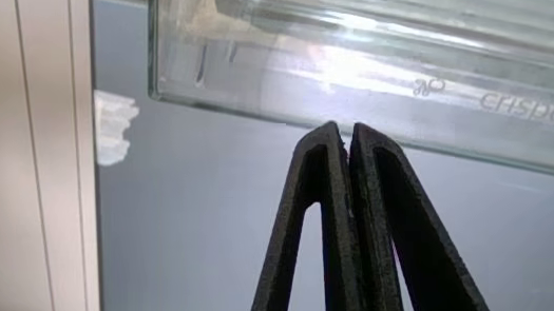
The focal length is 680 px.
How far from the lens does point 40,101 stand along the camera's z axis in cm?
74.9

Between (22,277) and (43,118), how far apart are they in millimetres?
329

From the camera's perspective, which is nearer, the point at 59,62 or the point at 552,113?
the point at 552,113

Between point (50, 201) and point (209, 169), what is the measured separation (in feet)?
0.96

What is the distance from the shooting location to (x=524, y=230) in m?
0.69

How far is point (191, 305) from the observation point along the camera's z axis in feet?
2.76

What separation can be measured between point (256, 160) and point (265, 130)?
4.0 cm

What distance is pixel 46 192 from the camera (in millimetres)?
853

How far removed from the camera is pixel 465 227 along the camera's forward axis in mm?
694

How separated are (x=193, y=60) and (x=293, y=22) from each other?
62mm

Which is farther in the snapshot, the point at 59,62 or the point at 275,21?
the point at 59,62

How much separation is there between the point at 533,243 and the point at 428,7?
0.45 m

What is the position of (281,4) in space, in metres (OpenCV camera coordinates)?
(0.002, -0.076, 0.348)

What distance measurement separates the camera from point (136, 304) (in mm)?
851

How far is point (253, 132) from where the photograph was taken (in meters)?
0.63

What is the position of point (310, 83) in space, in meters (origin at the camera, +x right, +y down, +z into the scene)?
(0.019, -0.041, 0.391)

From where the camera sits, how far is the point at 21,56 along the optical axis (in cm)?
70.9

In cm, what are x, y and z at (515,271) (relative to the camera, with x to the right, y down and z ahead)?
(26.1, 12.7, 74.3)

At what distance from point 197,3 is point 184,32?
2.0 centimetres

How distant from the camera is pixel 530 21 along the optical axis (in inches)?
13.62
